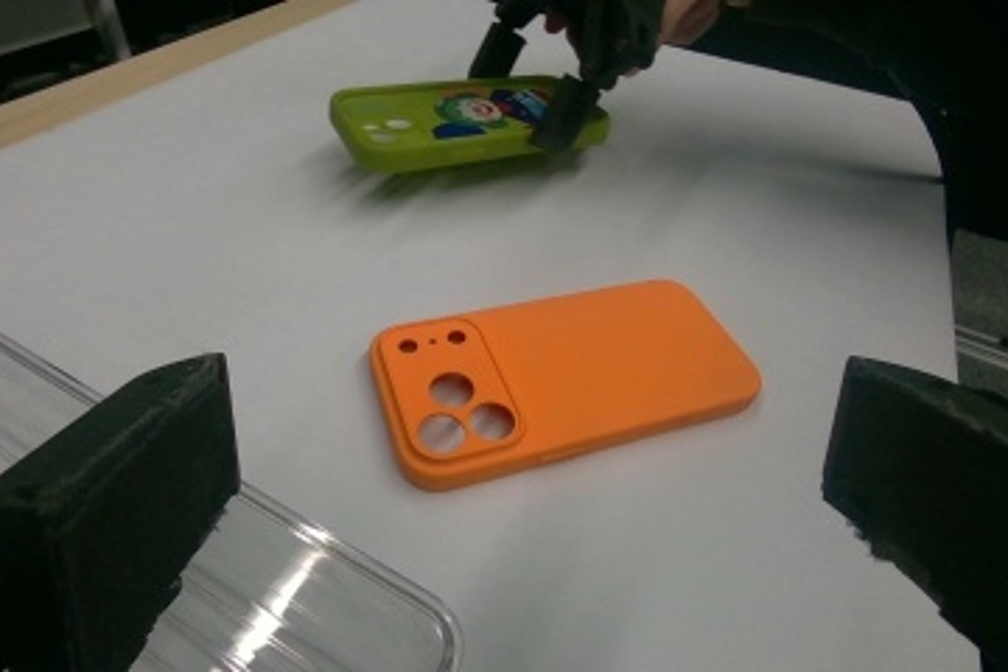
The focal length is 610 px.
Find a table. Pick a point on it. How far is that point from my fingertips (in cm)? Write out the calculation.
Where the fingertips would meet: at (528, 377), depth: about 11.4 cm
Table: at (163, 253), depth: about 29.2 cm
Ahead = object depth - fingertip depth = 29.2 - 11.4 = 17.8 cm
Right of the fingertips: about -16.0 cm
Down from the fingertips: about -4.8 cm
Straight-line distance = sqrt(ahead^2 + right^2 + down^2) = sqrt(17.8^2 + (-16.0)^2 + (-4.8)^2) = 24.4 cm
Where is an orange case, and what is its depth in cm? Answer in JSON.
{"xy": [583, 371], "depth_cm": 24.5}
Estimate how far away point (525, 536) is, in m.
0.21
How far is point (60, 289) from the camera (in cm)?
26.9
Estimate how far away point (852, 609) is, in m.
0.20
